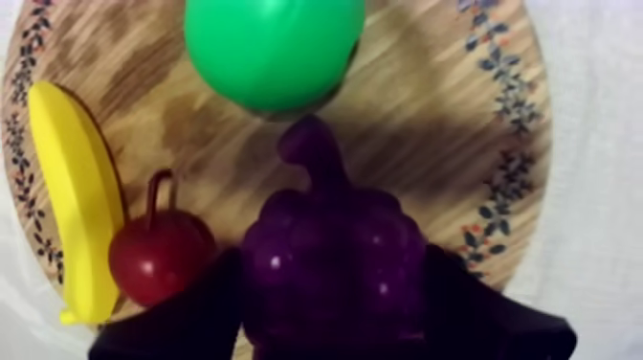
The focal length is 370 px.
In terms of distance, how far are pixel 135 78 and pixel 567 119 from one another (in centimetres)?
22.3

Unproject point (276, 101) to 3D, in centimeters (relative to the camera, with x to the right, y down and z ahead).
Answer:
(-1.5, -2.7, 12.1)

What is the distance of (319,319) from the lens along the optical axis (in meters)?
0.109

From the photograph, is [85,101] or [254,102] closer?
[254,102]

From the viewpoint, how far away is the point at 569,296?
0.172 meters

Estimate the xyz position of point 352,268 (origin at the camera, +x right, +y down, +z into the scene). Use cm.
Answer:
(0.9, 2.5, 10.8)

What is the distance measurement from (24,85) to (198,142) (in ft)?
0.451

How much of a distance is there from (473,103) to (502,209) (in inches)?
1.98

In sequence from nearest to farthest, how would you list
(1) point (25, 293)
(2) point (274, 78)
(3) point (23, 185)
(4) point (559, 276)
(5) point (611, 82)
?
(2) point (274, 78)
(5) point (611, 82)
(4) point (559, 276)
(3) point (23, 185)
(1) point (25, 293)

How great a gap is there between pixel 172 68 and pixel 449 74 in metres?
0.133

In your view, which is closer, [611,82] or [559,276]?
[611,82]

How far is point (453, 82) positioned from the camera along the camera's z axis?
0.151m

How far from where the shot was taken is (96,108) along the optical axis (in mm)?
180

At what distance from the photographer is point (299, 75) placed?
114 mm

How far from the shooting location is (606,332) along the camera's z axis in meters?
0.173

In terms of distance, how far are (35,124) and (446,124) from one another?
207mm

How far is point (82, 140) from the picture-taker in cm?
15.6

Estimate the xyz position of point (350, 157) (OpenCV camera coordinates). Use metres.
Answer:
(0.013, -0.012, 0.170)

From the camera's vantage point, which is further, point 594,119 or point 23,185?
point 23,185

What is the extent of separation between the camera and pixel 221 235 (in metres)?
0.188

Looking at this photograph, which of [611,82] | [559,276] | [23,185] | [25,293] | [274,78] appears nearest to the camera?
[274,78]

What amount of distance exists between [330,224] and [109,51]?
0.525 ft

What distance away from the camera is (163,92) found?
17.4 cm
